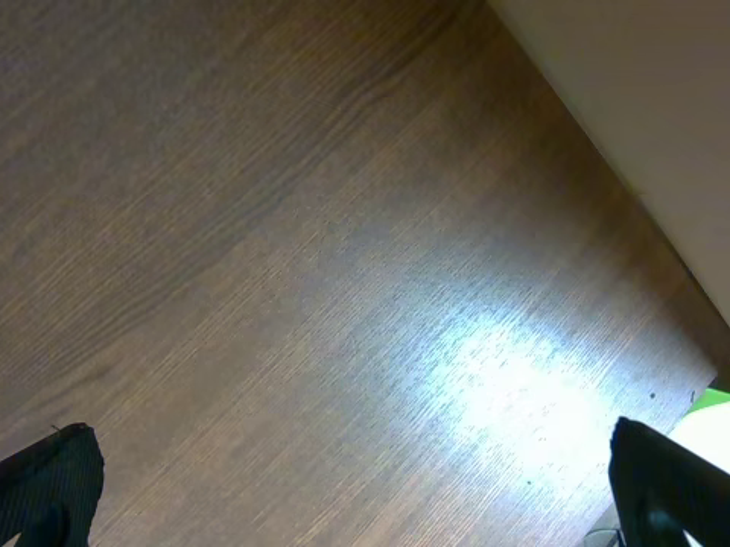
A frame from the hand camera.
the surface at x=385, y=265 distance from lens	14.4 inches
depth to the surface at x=82, y=40	11.7 inches
viewer distance to the surface at x=19, y=26	11.3 inches
the surface at x=134, y=219 camera depth	12.3 inches
